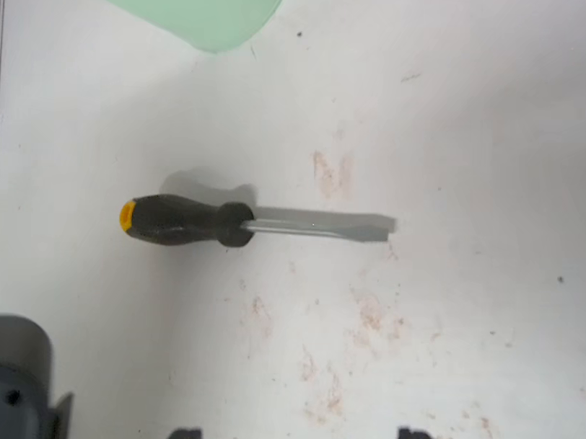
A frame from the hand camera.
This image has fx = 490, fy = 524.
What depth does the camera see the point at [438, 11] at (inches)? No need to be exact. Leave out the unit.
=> 8
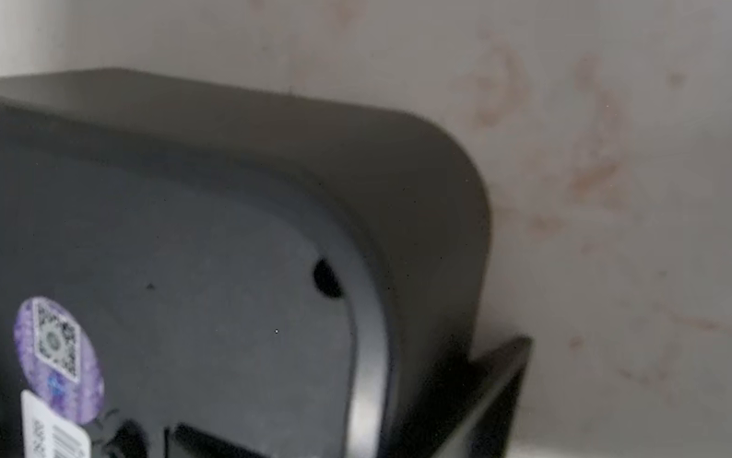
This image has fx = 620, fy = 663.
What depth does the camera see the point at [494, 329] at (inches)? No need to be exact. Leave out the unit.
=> 4
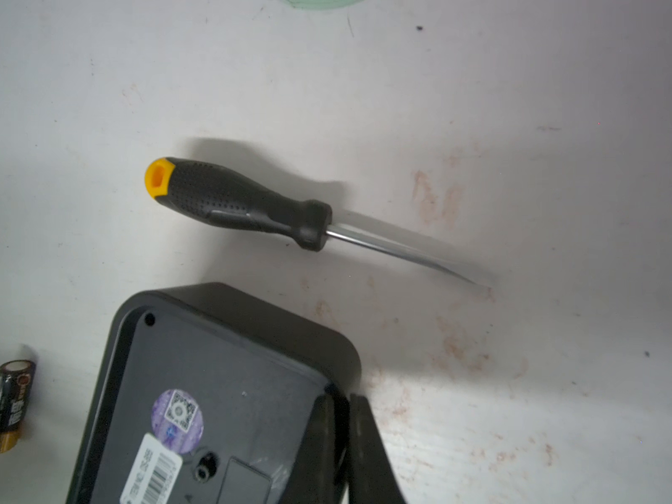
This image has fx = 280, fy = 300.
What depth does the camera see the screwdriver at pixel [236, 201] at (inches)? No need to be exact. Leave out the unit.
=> 5
